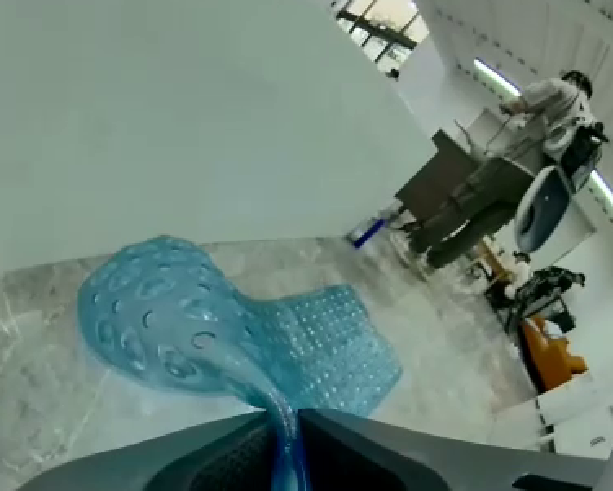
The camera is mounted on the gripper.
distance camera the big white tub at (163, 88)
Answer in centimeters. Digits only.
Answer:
29.6
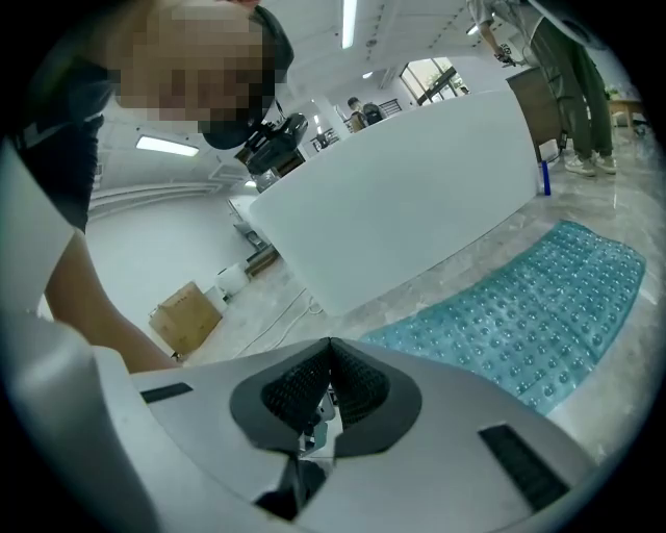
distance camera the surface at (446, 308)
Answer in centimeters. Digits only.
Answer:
40.1
